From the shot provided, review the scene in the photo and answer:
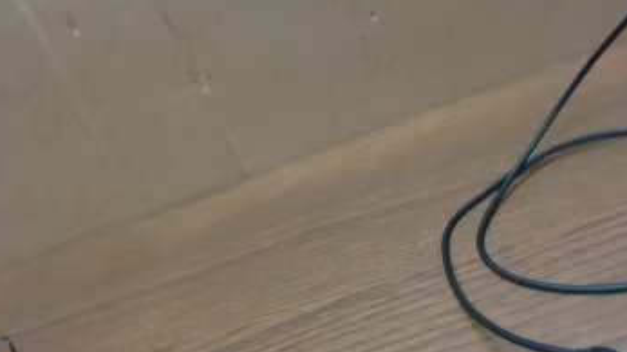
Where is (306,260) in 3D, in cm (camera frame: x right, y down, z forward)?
(-0.6, 6.8, 47.4)

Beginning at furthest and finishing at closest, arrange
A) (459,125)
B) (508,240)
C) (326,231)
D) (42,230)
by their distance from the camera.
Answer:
(42,230), (459,125), (326,231), (508,240)

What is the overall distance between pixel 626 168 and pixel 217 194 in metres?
0.412

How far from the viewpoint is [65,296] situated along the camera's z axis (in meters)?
0.598

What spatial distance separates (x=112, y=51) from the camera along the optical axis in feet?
2.012

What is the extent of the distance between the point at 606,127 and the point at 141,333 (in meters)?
0.408

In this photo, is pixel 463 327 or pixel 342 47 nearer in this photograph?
pixel 463 327

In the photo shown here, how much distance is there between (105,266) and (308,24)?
0.334 m

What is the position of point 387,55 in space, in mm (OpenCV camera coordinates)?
(75, -124, 599)

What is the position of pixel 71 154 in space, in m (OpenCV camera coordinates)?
(-0.281, -0.025, 0.669)

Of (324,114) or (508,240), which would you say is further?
(324,114)

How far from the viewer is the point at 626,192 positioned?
0.392 metres

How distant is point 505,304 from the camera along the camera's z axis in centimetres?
35.0

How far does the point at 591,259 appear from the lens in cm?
35.4

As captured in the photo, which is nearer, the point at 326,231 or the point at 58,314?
the point at 326,231

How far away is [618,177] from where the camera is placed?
0.407 meters

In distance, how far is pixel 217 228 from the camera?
591 mm

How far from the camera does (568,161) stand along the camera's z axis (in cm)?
44.8

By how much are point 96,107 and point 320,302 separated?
36.9 cm

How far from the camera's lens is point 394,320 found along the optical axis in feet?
1.235

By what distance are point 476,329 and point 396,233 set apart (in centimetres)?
12.5

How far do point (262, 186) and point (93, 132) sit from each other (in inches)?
8.10

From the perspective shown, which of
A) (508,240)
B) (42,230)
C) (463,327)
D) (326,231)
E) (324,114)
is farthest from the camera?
(42,230)
